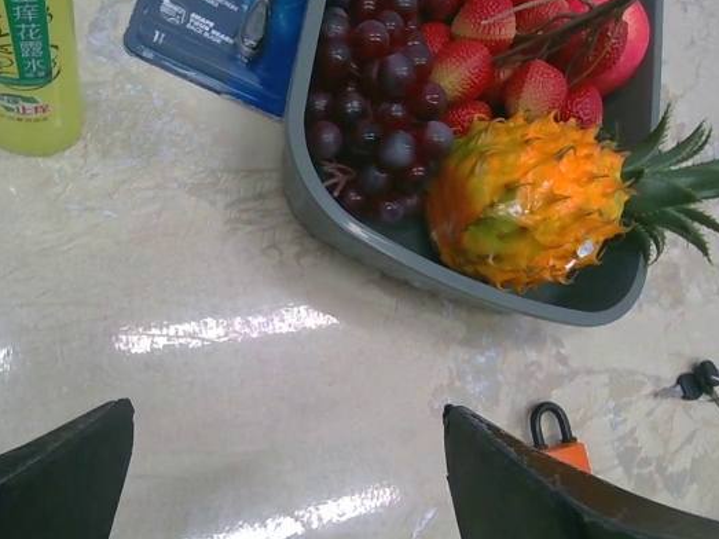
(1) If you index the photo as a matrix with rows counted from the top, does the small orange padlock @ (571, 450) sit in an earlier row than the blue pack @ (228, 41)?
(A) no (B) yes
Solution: A
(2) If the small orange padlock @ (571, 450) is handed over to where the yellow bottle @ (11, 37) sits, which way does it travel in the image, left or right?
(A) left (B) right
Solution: A
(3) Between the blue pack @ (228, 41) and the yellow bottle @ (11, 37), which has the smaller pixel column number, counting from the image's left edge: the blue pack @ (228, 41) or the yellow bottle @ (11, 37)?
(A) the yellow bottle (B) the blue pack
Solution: A
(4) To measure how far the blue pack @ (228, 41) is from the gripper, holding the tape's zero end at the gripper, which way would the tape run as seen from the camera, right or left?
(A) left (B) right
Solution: A
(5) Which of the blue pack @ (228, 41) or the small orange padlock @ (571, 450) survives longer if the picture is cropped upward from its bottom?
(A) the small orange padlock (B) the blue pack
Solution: B
